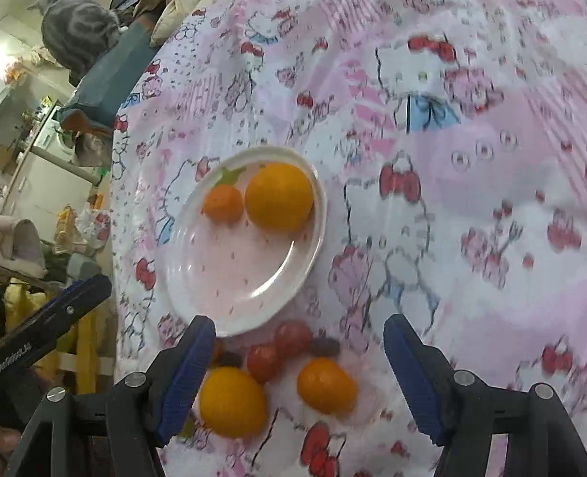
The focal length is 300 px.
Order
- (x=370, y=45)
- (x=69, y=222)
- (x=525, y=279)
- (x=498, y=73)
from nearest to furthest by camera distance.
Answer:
(x=525, y=279), (x=498, y=73), (x=370, y=45), (x=69, y=222)

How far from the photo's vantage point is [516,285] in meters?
0.150

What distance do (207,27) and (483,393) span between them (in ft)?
2.439

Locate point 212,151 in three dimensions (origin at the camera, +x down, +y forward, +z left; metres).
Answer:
(-0.117, 0.382, 0.110)

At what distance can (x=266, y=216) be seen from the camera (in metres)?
0.242

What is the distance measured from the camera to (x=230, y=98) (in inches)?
16.05

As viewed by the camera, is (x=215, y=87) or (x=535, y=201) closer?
(x=535, y=201)

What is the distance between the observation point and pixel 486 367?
0.138 meters

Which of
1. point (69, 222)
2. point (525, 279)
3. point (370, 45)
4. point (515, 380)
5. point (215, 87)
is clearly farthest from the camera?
point (69, 222)

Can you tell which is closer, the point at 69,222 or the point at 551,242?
the point at 551,242

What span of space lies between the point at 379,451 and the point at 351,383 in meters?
0.051

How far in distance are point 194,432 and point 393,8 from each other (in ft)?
1.751

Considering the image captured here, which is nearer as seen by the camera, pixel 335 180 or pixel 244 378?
pixel 244 378

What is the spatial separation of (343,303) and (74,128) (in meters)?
0.602

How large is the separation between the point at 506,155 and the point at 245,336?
26.7 centimetres

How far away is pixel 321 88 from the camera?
312 mm

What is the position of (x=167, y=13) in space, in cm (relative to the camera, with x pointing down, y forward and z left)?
(-66.1, 63.3, 37.2)

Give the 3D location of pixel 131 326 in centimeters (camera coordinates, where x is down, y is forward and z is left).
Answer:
(11.3, 33.3, 21.0)

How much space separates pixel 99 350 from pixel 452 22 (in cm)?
184.4

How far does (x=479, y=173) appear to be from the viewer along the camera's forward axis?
0.187 metres

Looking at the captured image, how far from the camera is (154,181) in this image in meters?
0.415

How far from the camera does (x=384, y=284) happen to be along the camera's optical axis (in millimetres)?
194

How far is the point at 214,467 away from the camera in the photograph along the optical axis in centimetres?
20.8
